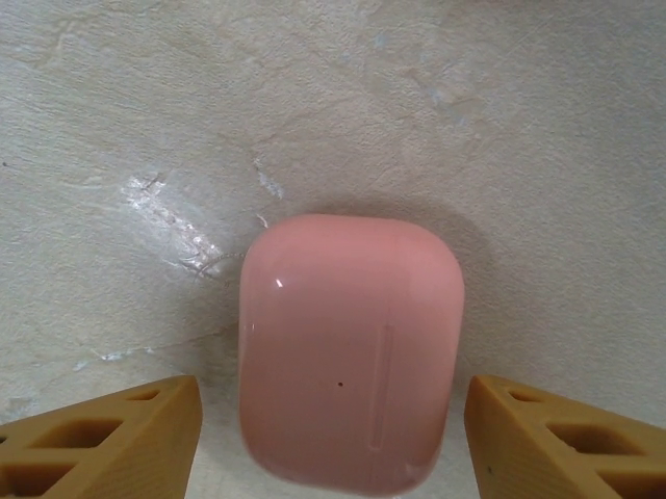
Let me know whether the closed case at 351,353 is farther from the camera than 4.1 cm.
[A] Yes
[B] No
[A]
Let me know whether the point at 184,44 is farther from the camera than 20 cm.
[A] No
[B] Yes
[A]
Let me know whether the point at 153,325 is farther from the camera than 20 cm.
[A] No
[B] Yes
[A]
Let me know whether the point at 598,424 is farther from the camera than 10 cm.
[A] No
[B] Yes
[A]
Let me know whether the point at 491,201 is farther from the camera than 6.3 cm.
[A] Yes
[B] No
[A]
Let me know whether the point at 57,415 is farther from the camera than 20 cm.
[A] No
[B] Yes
[A]
